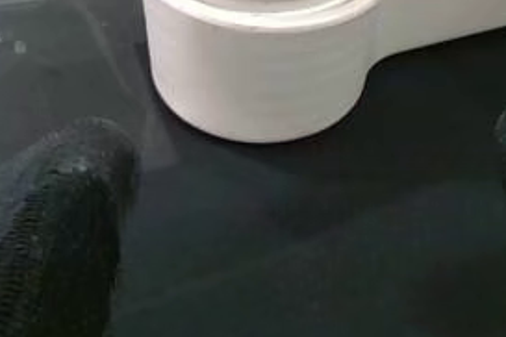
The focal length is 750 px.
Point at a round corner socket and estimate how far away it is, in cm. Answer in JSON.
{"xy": [258, 78], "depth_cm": 17.9}
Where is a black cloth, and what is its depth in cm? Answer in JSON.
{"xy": [332, 332], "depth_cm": 16.0}
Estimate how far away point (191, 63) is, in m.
0.18
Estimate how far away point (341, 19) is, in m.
0.17
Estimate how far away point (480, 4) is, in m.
0.22
